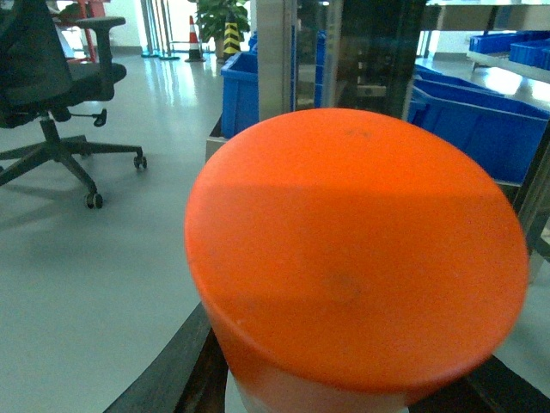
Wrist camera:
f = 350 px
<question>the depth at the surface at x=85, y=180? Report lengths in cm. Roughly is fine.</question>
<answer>124 centimeters</answer>
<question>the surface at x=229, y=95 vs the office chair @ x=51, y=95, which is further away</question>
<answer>the office chair @ x=51, y=95</answer>
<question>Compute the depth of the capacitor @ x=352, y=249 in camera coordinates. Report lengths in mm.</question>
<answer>64 millimeters</answer>
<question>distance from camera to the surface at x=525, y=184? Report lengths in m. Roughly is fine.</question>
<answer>0.82 meters</answer>
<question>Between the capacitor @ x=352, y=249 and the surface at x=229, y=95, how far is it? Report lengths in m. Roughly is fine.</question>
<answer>0.81 meters</answer>
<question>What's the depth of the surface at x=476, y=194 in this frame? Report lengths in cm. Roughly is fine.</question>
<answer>7 centimeters</answer>
